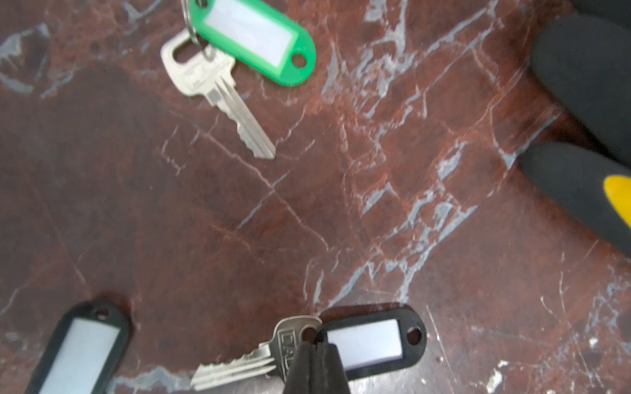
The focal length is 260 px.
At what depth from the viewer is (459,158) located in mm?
113

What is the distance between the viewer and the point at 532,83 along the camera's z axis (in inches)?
4.62

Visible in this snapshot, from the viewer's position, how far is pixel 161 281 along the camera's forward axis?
9.9 centimetres

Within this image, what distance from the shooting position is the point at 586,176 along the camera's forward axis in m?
0.099

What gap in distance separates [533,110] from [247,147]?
4.88 inches

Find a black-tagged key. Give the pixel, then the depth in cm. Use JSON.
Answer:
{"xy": [373, 343], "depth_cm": 10.5}

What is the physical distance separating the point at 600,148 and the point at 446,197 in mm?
76

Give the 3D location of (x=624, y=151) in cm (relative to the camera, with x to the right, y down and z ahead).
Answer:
(12.2, -1.7, 10.4)

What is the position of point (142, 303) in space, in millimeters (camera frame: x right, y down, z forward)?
(-65, 38, 98)

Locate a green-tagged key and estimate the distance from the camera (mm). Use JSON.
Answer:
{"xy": [252, 30], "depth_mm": 101}

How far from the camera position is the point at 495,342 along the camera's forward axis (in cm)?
11.4

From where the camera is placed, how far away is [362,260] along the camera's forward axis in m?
0.108

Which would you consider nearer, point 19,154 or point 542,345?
point 19,154

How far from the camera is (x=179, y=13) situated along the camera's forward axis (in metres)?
0.102

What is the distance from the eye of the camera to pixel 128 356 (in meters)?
0.097

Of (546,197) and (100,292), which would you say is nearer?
(100,292)

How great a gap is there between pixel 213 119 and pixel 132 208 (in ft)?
0.141
